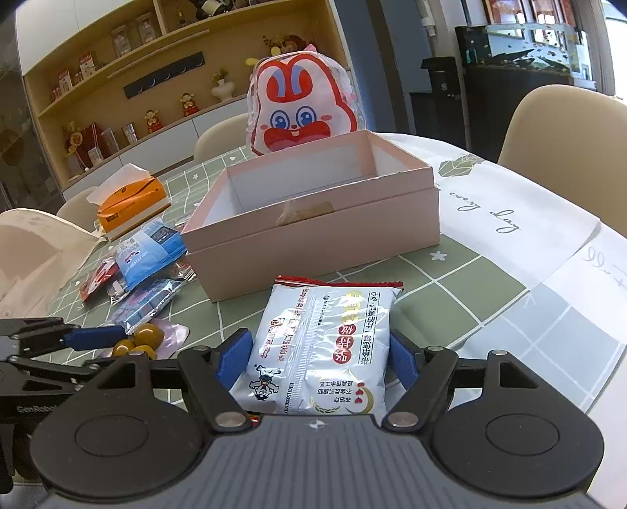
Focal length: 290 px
Query: Is point x=385, y=97 more than 500 centimetres from where the picture was taken? Answer yes or no.
Result: No.
Query: Compute the depth of point x=148, y=42 in camera coordinates.
Result: Approximately 93.0 centimetres.
Query: Tell me the distance from the viewpoint to point x=138, y=72.
Result: Approximately 115.5 centimetres.
Query: What's the camera depth reading for point x=270, y=386?
Result: Approximately 12.0 centimetres.
Query: Distance between point x=332, y=34 and point x=138, y=72 please
Result: Approximately 109.4 centimetres.
